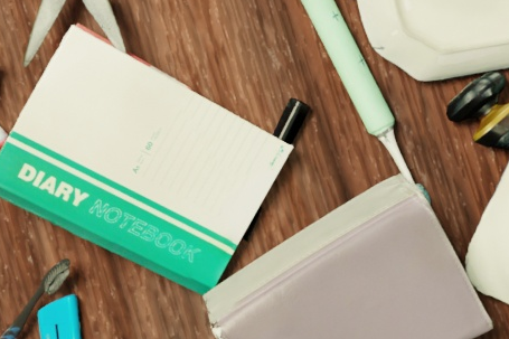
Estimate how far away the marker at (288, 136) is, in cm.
89.3
